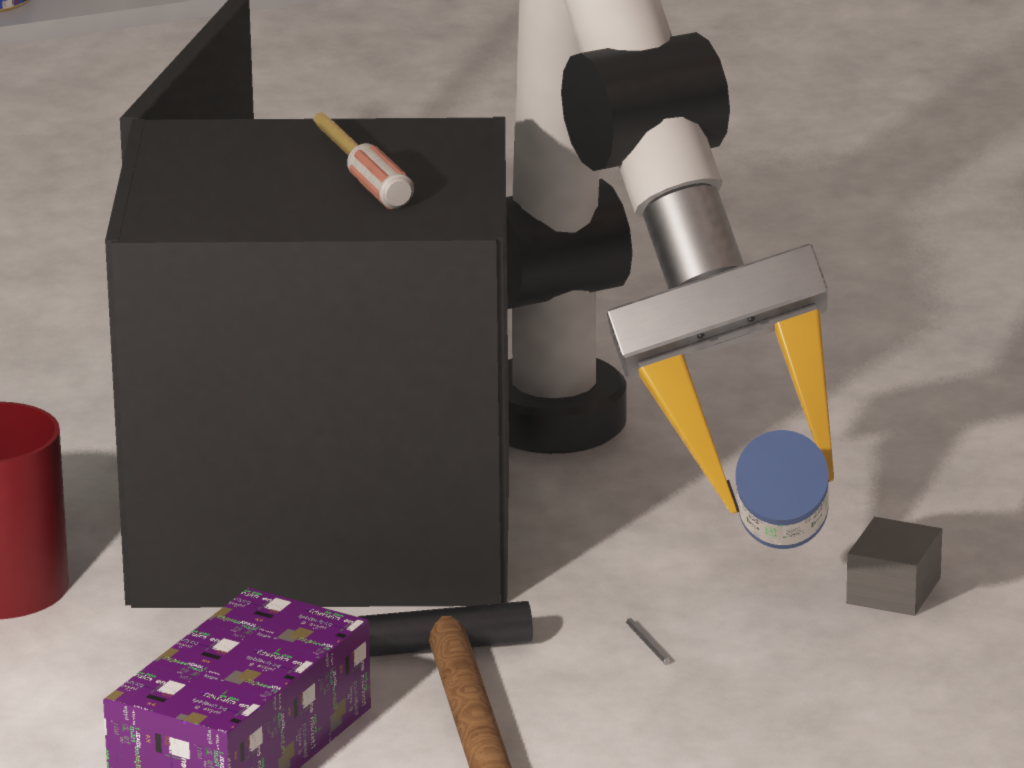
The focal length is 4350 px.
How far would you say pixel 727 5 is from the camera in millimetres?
3855

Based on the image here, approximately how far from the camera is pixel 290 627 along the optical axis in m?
2.692

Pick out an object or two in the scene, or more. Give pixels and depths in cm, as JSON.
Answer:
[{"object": "screwdriver", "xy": [370, 166], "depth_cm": 279.1}]

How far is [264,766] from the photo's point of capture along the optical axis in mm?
2623

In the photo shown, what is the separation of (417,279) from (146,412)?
0.198m

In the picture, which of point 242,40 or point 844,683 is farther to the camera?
point 242,40

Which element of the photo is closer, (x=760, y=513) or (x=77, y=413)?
(x=760, y=513)

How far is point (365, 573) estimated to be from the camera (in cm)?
283.9

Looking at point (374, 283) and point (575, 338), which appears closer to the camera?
point (374, 283)

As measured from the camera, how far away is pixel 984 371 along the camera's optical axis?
3.166 m

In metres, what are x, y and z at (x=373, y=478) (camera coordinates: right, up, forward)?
(-0.089, -0.061, 2.810)

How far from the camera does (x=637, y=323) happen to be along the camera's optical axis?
278.4 centimetres

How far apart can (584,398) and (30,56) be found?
0.898m

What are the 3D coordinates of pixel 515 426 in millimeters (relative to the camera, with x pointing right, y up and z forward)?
(2, -30, 3046)

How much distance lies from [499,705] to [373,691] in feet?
0.269

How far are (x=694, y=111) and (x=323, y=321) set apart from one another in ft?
0.923

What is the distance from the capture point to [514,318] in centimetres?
304.6

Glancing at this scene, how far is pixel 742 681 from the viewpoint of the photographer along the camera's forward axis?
275.5cm
